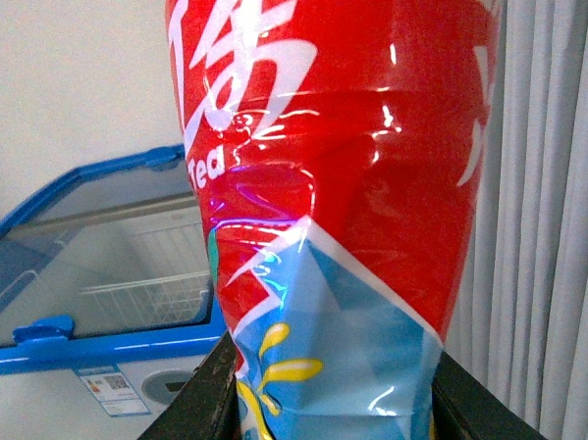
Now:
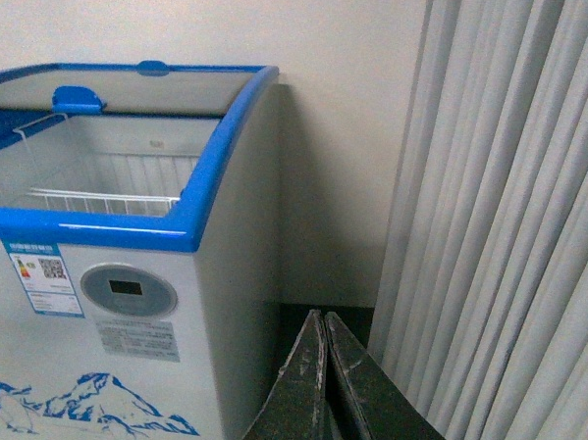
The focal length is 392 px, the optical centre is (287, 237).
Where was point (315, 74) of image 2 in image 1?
hidden
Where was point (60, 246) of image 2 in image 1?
[119, 364]
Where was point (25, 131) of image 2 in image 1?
[63, 240]
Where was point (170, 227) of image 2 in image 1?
[205, 335]
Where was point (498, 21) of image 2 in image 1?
hidden
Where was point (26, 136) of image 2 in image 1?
[66, 243]
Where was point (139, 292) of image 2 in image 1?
hidden
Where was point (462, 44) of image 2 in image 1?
hidden
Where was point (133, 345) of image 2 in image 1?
hidden
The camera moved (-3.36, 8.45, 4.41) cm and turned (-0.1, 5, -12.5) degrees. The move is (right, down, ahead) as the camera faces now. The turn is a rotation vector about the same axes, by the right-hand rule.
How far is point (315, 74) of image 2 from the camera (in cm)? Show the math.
Same point in image 1: hidden, so can't triangulate
Depth by eye ≈ 76.3 cm
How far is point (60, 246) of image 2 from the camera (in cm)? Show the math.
Same point in image 1: (119, 364)
Lens distortion: small
Corrected for the turn = (119, 364) rotated by (0.1, -5, 12.5) degrees = (52, 324)
Shift in y = 324 − 246 = 78 px
Pixels from centre = 324 − 237 = 87 px
Depth = (focal length × move down − pixels from centre × move ahead) ÷ shift = (392 × 8.45 − 87 × 4.41) ÷ 78 = (3312.4 − 383.67) ÷ 78 = 2928.73 ÷ 78 = 37.5 cm
